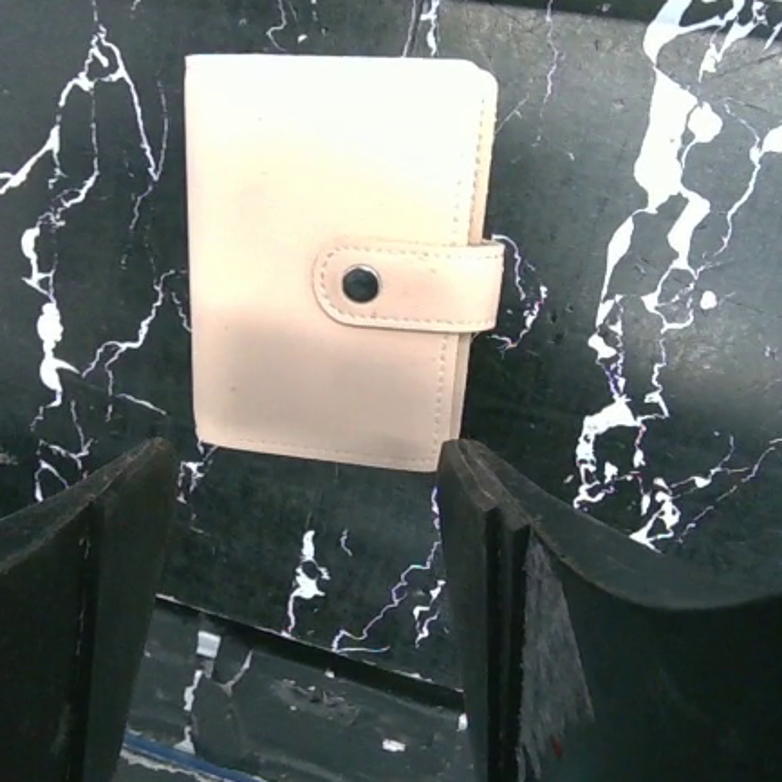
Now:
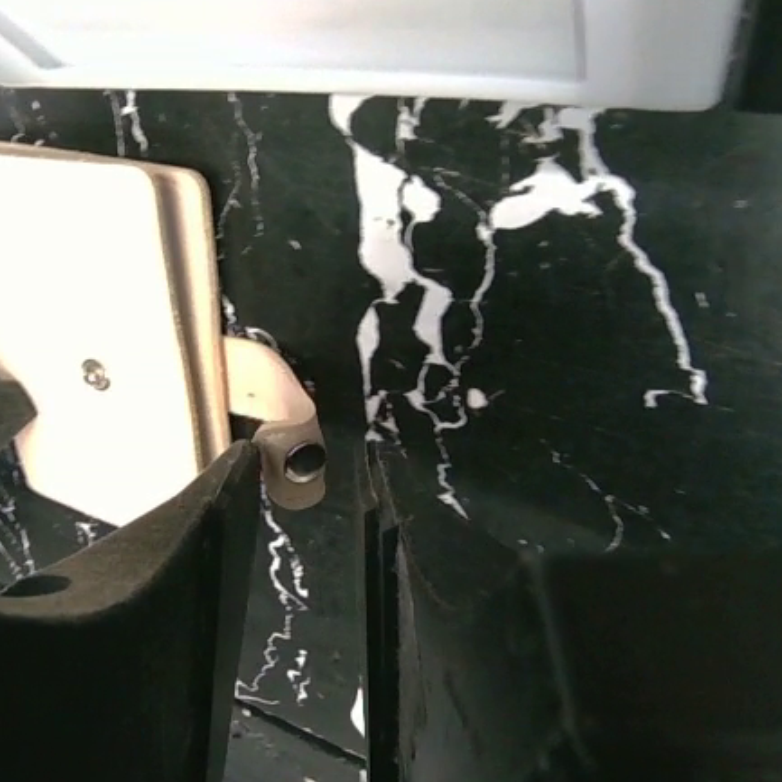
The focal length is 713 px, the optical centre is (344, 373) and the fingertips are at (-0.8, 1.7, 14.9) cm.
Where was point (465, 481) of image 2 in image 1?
[675, 378]
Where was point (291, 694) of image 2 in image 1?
[410, 635]
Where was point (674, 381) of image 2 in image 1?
out of view
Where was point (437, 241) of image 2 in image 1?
[711, 159]
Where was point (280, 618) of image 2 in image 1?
[427, 545]
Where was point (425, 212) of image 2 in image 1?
[706, 134]
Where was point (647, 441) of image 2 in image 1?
out of view
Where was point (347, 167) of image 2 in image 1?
[645, 90]
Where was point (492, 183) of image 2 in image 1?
[772, 113]
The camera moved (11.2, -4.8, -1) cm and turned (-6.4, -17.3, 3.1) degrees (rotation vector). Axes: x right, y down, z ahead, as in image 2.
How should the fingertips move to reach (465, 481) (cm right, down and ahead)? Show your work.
Match in image 1: (675, 378)
Lens distortion: small
With the camera's turn undone = (675, 378) rotated by (6.4, 17.3, -3.1) degrees = (992, 261)
Disparity in x = 992 − 465 = 527 px
Pixels from centre = 992 − 344 = 648 px
Depth = (focal length × move right − pixels from centre × move ahead) / disparity = (713 × 11.2 − 648 × (-1)) / 527 = (7985.6 − (-648)) / 527 = 8633.6 / 527 = 16.4 cm
Right of the camera = (x − centre x) × depth / focal length = (465 − 344) × 16.4 / 713 = 2.8 cm
Down from the camera = (y − centre y) × depth / focal length = (481 − 373) × 16.4 / 713 = 2.5 cm
Offset = (right, down, depth) − fingertips = (2.8, 2.5, 16.4) − (-0.8, 1.7, 14.9) = (3.6, 0.8, 1.5) cm
Would the fingertips close on that exact spot? maybe
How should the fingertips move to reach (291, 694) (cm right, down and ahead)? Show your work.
Match in image 1: (410, 635)
Lens distortion: small
With the camera's turn undone = (410, 635) rotated by (6.4, 17.3, -3.1) degrees = (647, 554)
Disparity in x = 647 − 291 = 356 px
Pixels from centre = 647 − 344 = 303 px
Depth = (focal length × move right − pixels from centre × move ahead) / disparity = (713 × 11.2 − 303 × (-1)) / 356 = (7985.6 − (-303)) / 356 = 8288.6 / 356 = 23.3 cm
Right of the camera = (x − centre x) × depth / focal length = (291 − 344) × 23.3 / 713 = -1.7 cm
Down from the camera = (y − centre y) × depth / focal length = (694 − 373) × 23.3 / 713 = 10.5 cm
Offset = (right, down, depth) − fingertips = (-1.7, 10.5, 23.3) − (-0.8, 1.7, 14.9) = (-0.9, 8.8, 8.4) cm
Would the fingertips close on that exact spot? no
